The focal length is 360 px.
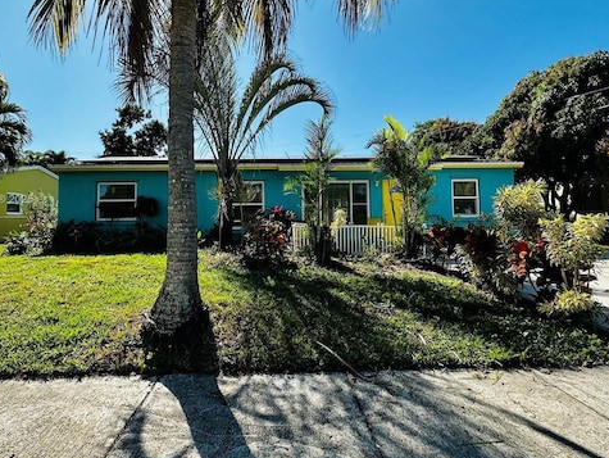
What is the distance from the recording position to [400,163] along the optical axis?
30.0 feet

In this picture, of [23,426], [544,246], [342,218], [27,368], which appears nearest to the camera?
[23,426]

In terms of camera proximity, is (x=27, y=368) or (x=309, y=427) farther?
(x=27, y=368)

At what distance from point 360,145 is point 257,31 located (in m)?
5.64

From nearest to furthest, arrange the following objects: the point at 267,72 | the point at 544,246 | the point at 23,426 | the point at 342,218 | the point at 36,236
the point at 23,426 → the point at 544,246 → the point at 267,72 → the point at 342,218 → the point at 36,236

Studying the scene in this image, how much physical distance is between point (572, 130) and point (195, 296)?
18389mm

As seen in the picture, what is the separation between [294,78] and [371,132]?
253cm

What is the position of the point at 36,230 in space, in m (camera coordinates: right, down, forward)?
(-8.83, 0.02, 11.25)

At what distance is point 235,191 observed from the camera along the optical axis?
9216 millimetres

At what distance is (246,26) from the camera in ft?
17.9

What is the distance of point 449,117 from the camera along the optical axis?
30582 millimetres

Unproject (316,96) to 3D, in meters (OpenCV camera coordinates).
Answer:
(0.28, -3.43, 9.07)

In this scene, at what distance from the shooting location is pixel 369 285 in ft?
21.8

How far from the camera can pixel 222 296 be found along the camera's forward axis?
18.0 feet

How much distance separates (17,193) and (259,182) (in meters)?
13.6

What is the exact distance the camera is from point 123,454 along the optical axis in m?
2.35

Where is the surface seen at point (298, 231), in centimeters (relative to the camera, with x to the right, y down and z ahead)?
(-20, 3, 948)

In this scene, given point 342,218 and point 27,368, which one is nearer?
point 27,368

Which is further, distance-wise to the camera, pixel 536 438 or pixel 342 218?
pixel 342 218

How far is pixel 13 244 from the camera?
10.6 meters

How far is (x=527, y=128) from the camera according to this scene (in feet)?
58.7

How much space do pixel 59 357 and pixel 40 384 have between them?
459 mm

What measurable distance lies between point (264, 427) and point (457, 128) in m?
31.4
